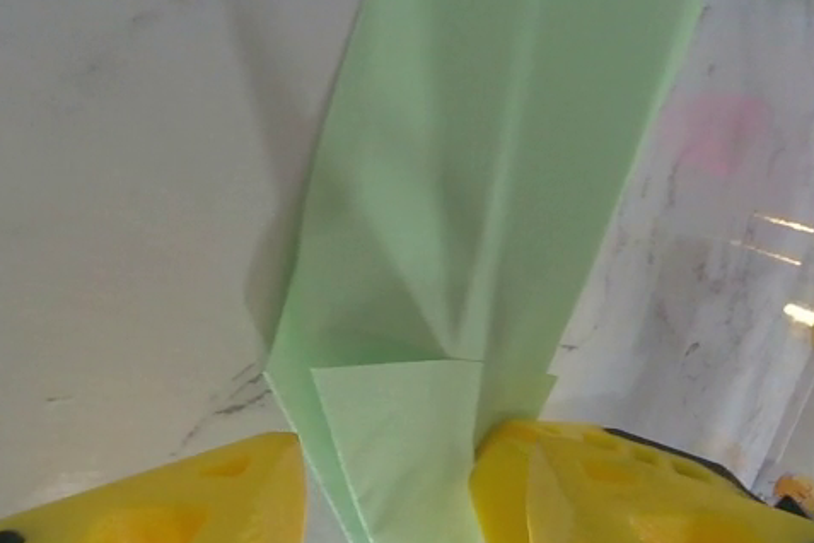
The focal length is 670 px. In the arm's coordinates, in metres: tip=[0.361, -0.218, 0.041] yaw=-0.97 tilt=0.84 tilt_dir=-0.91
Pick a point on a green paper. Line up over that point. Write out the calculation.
Green paper: pixel (521, 35)
Going straight down, the gripper lands at: (289, 384)
Gap right in the image: about 0.059 m
Gap up in the image: about 0.051 m
Image right, in the arm's axes = (cos(yaw), sin(yaw)) = (cos(-0.97), sin(-0.97)) = (0.565, -0.825)
Image up, in the arm's axes = (-sin(yaw), cos(yaw)) = (0.825, 0.565)
Move = gap right * image right + gap up * image up = 0.059 * (0.565, -0.825) + 0.051 * (0.825, 0.565) = (0.075, -0.020) m
Target = tip + move = (0.361, -0.218) + (0.075, -0.020) = (0.436, -0.238) m
Distance to move = sqrt(0.075^2 + (-0.020)^2) = 0.078 m
Already lined up (within 0.02 m)? 0.078 >= 0.02, so no
